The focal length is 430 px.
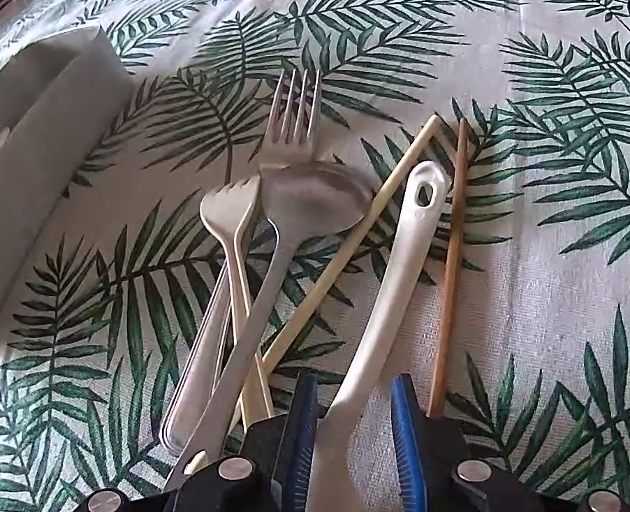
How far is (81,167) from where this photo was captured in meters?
0.23

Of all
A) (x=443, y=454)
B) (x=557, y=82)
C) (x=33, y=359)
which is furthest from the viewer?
(x=557, y=82)

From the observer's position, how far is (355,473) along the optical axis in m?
0.12

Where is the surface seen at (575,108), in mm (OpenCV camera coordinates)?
(132, -79, 183)

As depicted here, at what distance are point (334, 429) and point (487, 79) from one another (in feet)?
0.62

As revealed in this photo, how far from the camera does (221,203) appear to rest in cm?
16.3

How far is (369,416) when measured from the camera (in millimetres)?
132

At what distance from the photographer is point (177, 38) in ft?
0.95

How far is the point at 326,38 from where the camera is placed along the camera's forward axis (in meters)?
0.24

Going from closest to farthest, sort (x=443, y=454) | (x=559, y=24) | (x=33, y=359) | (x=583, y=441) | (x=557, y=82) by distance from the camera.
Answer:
(x=443, y=454)
(x=583, y=441)
(x=33, y=359)
(x=557, y=82)
(x=559, y=24)

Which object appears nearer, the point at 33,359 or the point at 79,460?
the point at 79,460

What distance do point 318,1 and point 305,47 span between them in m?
0.07

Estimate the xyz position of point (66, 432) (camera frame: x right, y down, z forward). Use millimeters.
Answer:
(-108, 72, 149)

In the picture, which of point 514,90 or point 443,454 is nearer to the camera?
point 443,454

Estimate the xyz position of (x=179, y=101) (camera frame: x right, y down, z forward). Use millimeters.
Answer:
(-84, -94, 243)

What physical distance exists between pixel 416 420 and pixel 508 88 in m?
0.18

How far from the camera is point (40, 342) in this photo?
0.17 meters

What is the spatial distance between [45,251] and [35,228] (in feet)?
0.06

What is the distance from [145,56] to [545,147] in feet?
0.93

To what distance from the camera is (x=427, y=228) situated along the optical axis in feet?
0.51

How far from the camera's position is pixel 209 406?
135mm

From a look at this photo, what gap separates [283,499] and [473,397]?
0.08m
